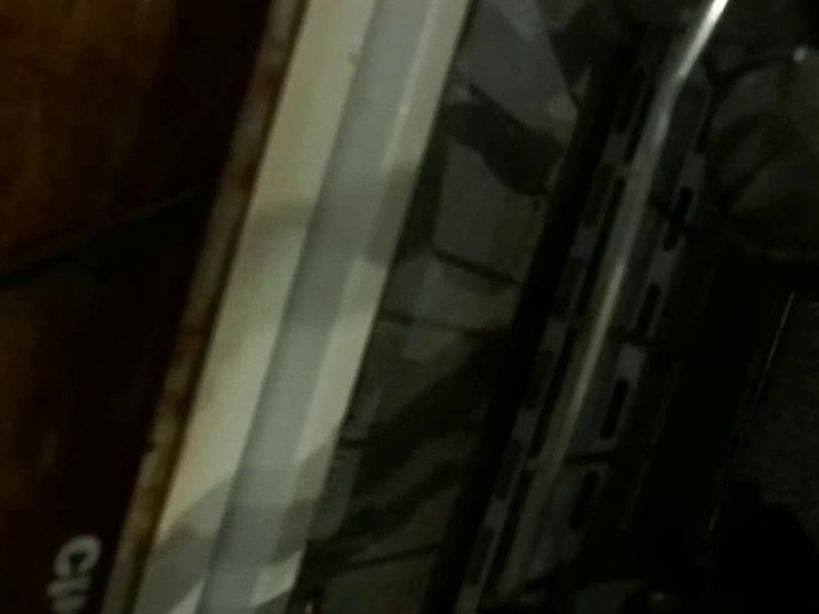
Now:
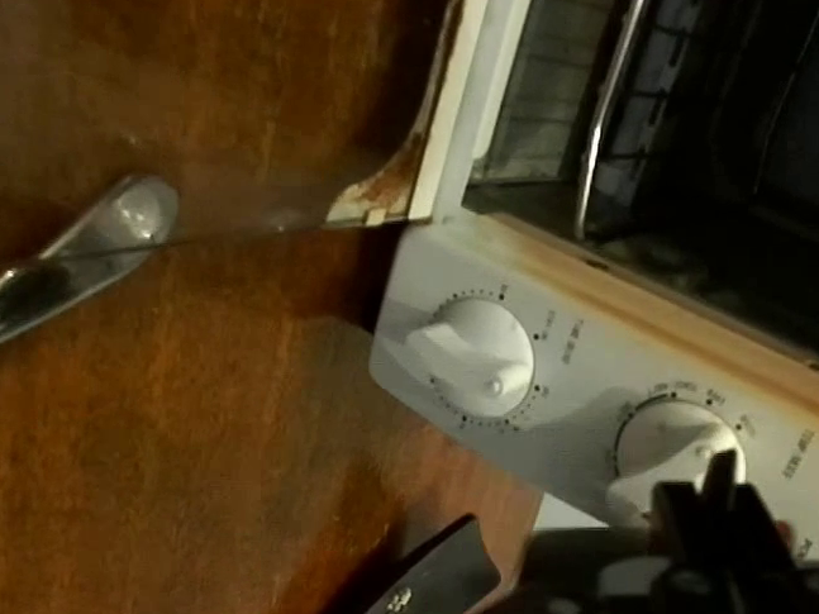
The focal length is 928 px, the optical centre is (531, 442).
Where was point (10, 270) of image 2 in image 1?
out of view
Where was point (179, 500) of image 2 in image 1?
out of view
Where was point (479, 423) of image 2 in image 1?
out of view
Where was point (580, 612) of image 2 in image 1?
on the gripper
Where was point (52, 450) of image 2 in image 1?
out of view
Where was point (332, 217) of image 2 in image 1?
out of view
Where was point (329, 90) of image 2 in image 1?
out of view
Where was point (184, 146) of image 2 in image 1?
out of view
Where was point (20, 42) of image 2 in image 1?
out of view
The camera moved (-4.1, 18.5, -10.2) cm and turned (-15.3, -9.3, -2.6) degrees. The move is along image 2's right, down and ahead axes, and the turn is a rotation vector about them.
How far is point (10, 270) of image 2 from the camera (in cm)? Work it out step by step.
Match in image 1: out of view, so can't triangulate
Depth ≈ 21.5 cm
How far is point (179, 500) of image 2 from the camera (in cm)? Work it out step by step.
Match in image 1: out of view, so can't triangulate
Depth ≈ 31.5 cm
